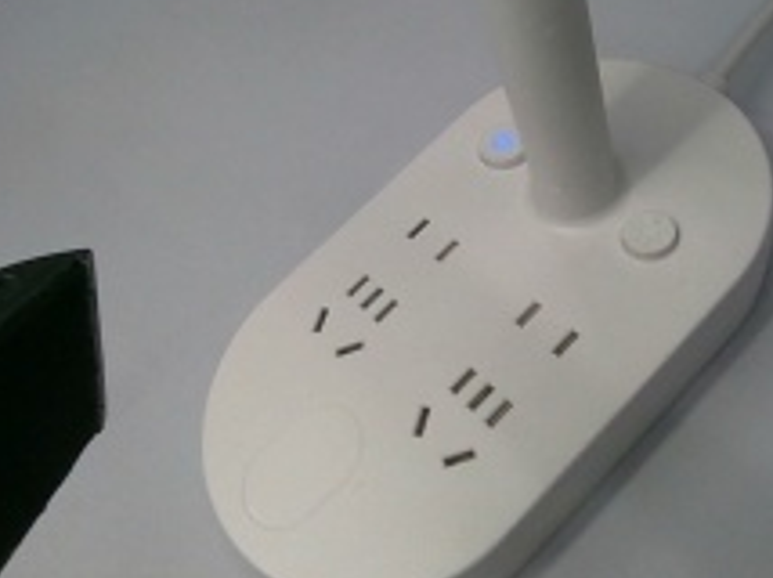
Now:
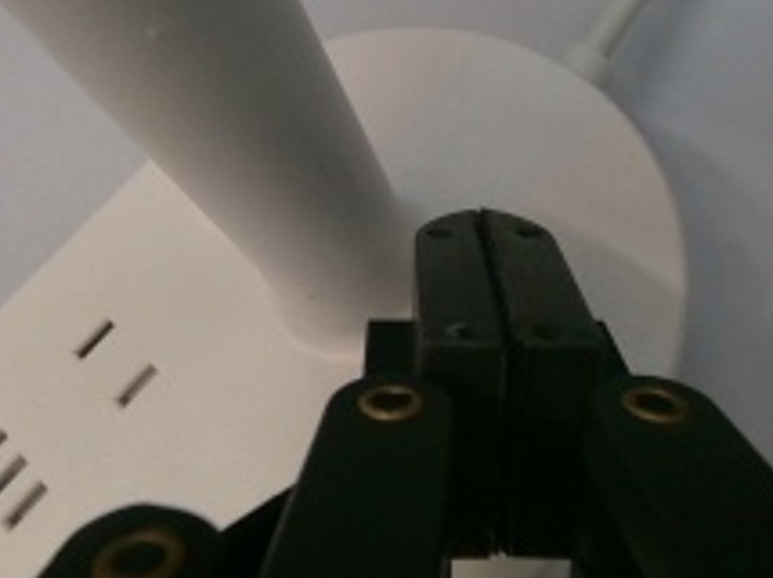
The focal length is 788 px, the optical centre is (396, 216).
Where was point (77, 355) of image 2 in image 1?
[408, 237]
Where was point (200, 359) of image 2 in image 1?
[485, 236]
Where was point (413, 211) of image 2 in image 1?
[618, 158]
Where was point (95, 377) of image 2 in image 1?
[421, 247]
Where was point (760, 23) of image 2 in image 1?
out of view
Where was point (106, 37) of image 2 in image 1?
[528, 38]
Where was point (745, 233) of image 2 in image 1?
out of view
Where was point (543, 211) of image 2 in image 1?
[689, 159]
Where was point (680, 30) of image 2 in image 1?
out of view
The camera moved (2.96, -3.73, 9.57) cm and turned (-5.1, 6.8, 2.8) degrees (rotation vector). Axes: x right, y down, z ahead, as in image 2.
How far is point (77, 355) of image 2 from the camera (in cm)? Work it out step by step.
In image 1: (408, 237)
Lens distortion: small
Corrected for the turn = (408, 237) rotated by (5.1, -6.8, -2.8) degrees = (313, 168)
Shift in x = 313 - 77 = 236 px
Pixels from centre = 313 - 396 = -83 px
Depth = (focal length × move right - pixels from centre × move ahead) / shift = (788 × 2.96 - (-83) × 9.57) / 236 = (2332.48 - (-794.31)) / 236 = 3126.79 / 236 = 13.2 cm
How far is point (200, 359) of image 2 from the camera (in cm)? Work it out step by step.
In image 1: (485, 236)
Lens distortion: small
Corrected for the turn = (485, 236) rotated by (5.1, -6.8, -2.8) degrees = (390, 164)
Shift in y = 164 - 359 = -195 px
Pixels from centre = 164 - 216 = -52 px
Depth = (focal length × move down - pixels from centre × move ahead) / shift = (788 × (-3.73) - (-52) × 9.57) / (-195) = (-2939.24 - (-497.64)) / (-195) = -2441.6 / (-195) = 12.5 cm
